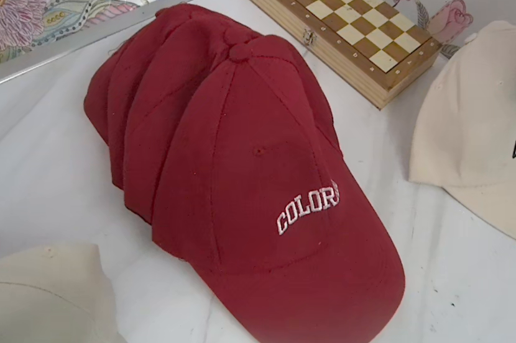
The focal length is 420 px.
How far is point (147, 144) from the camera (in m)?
0.309
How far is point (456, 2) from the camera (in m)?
0.585
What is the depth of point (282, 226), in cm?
31.2
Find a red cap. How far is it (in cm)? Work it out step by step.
Location: (262, 211)
Edge pixels: (184, 110), (394, 311)
Span in pixels = √((394 − 184)² + (311 − 110)²) = 291 px
Actual span ≈ 22.3 cm
Distance from the camera = focal length × actual span ÷ span in pixels = 420 × 22.3 ÷ 291 = 32.2 cm
